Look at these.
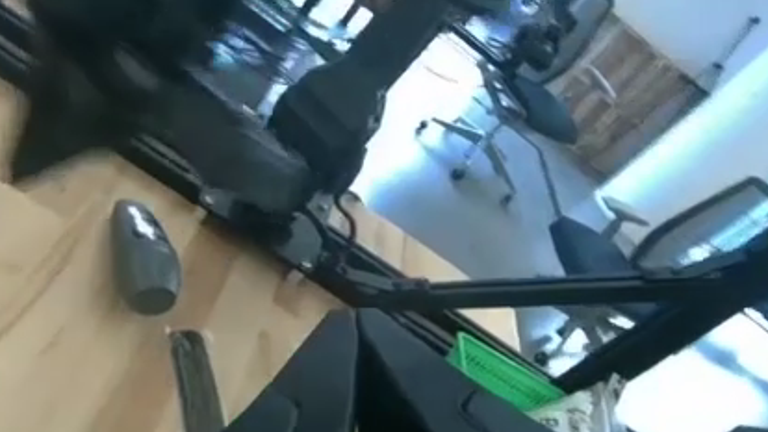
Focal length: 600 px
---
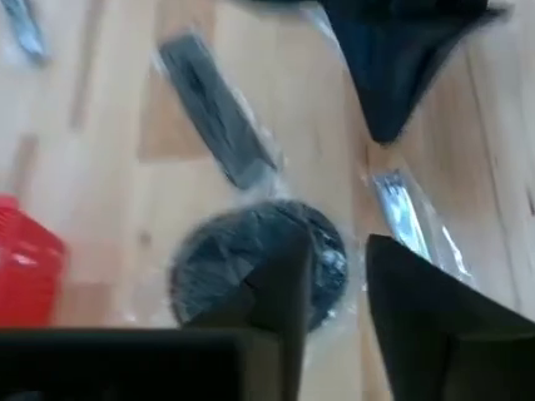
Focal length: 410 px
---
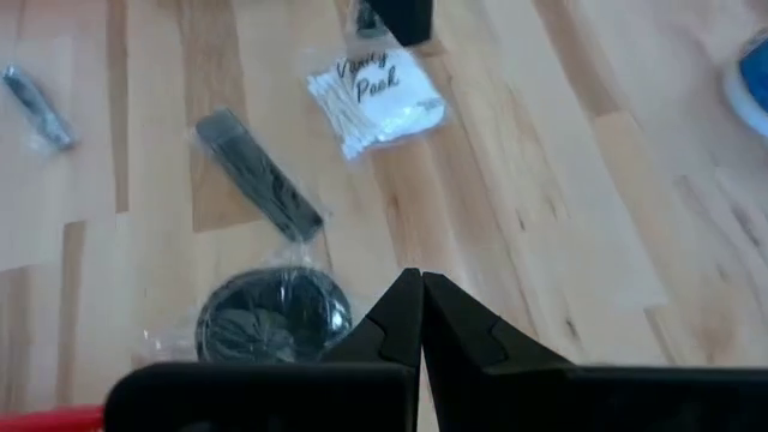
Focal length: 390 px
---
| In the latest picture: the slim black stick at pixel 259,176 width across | 3 cm |
